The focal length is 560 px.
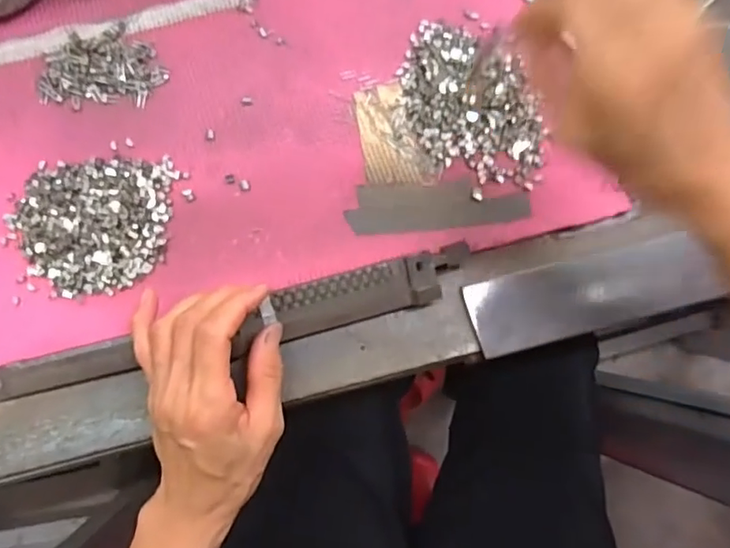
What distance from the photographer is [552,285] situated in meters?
0.38

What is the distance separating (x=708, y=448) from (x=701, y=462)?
0.064ft

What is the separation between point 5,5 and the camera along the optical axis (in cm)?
37.5

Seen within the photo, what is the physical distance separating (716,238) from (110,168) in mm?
349

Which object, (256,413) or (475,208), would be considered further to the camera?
(475,208)

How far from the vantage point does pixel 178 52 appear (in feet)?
1.30

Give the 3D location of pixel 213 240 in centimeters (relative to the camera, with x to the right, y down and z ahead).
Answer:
(-10.1, -2.2, 36.6)

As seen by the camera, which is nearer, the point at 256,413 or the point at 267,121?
the point at 256,413

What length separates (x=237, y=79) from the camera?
395 mm

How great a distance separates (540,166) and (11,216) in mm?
356

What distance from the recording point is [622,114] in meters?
0.25

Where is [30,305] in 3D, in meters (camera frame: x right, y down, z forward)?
(-0.213, 0.020, 0.343)

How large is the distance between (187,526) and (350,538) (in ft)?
0.62

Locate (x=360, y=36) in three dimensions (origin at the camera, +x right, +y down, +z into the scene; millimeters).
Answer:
(-4, -174, 411)

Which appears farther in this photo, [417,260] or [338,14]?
[338,14]

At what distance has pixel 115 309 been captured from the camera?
0.35m

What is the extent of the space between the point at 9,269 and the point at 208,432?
0.18m

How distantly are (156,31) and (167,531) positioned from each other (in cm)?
33.6

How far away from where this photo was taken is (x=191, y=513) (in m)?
0.31

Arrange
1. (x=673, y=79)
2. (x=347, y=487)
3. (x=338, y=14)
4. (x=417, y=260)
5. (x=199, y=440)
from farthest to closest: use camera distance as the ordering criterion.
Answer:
1. (x=347, y=487)
2. (x=338, y=14)
3. (x=417, y=260)
4. (x=199, y=440)
5. (x=673, y=79)

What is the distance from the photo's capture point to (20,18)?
39.8 centimetres

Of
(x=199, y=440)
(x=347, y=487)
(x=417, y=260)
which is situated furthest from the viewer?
(x=347, y=487)

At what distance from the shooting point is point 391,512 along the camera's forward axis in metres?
0.49
